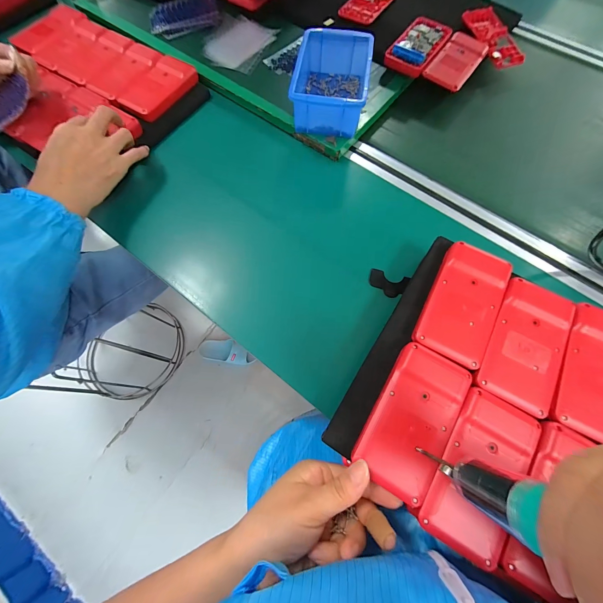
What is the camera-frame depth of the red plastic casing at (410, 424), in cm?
22.3
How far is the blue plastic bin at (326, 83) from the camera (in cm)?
36.7
